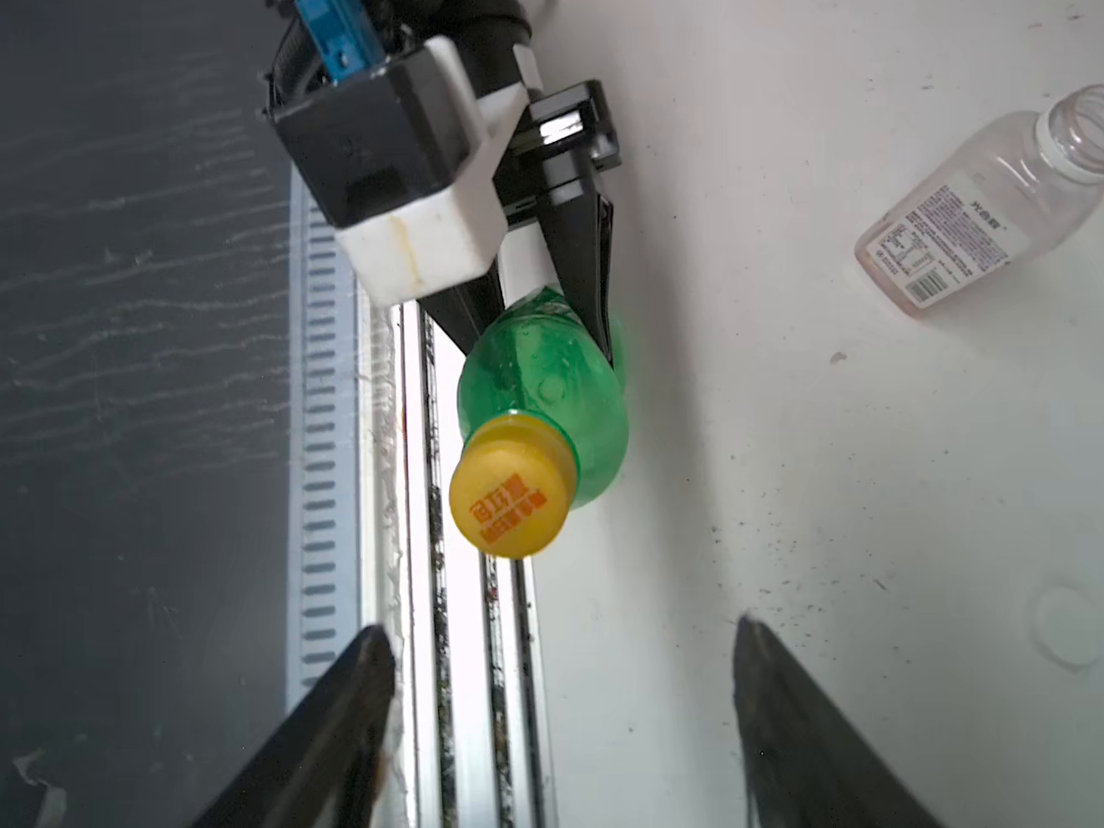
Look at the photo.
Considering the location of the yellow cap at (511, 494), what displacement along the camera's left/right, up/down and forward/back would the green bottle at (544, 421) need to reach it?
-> 0.7 cm to the left, 1.4 cm down, 1.3 cm back
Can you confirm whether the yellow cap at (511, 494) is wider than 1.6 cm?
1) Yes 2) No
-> 1
